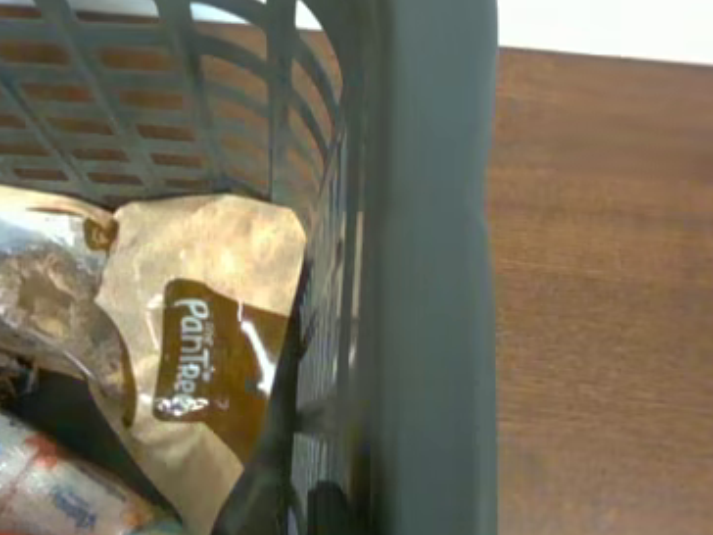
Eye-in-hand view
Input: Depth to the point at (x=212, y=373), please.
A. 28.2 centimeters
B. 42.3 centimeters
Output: A. 28.2 centimeters
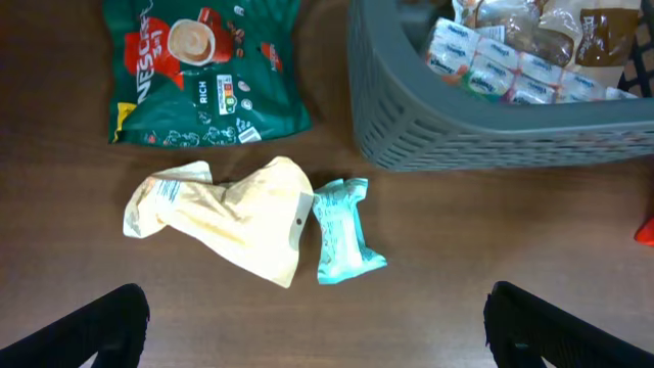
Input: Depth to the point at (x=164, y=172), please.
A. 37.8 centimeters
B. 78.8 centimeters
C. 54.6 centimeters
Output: A. 37.8 centimeters
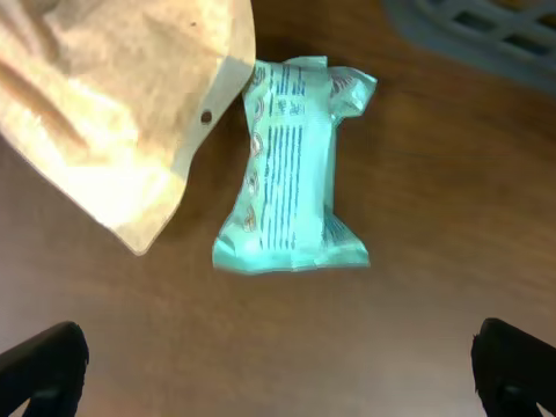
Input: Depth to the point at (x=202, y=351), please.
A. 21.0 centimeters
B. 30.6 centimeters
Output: A. 21.0 centimeters
